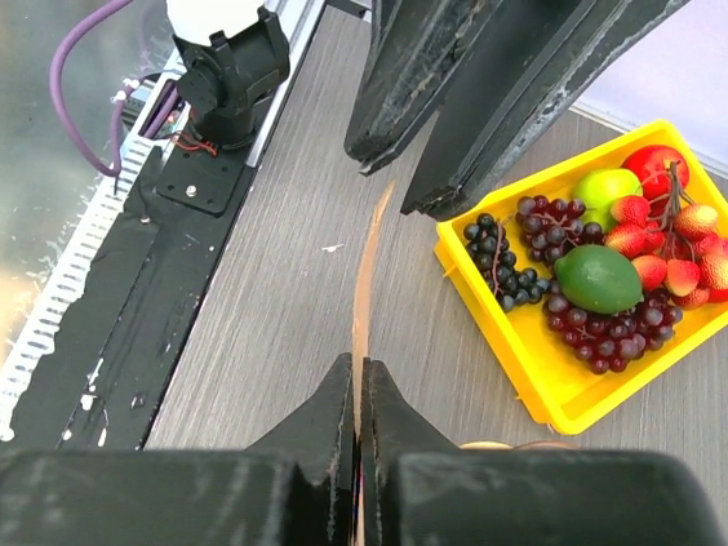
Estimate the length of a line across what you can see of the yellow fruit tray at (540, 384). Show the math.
Actual size ≈ 24.3 cm
Opposite edges: (535, 174), (669, 366)
Size in the image = √((669 − 535)² + (366 − 174)²) = 234 px
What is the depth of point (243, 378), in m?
0.466
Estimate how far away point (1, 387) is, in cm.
41.3
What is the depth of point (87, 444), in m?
0.417
